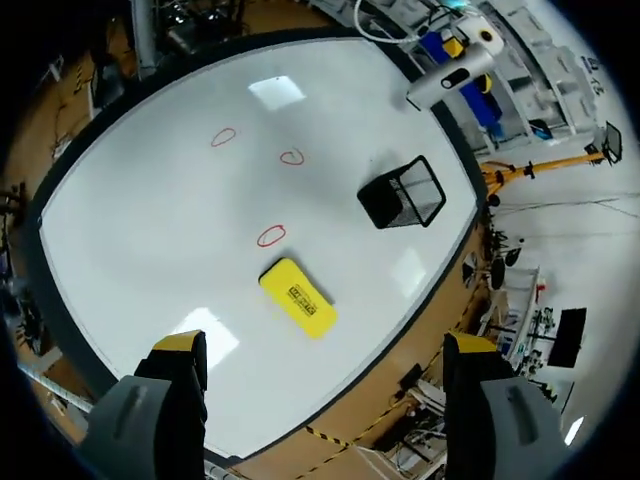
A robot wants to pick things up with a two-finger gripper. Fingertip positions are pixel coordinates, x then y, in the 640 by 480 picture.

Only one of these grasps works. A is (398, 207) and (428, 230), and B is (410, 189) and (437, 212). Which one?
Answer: B

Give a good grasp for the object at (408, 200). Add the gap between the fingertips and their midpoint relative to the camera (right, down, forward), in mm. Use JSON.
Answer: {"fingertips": [[388, 170], [417, 226]], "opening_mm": 90, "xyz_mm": [108, -63, 272]}

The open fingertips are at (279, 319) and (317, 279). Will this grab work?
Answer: Yes

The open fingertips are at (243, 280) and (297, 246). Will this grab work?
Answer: No

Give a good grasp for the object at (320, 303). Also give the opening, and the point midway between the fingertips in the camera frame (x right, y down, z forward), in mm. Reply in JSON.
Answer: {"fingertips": [[278, 316], [316, 281]], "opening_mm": 69, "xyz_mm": [-37, 71, 272]}

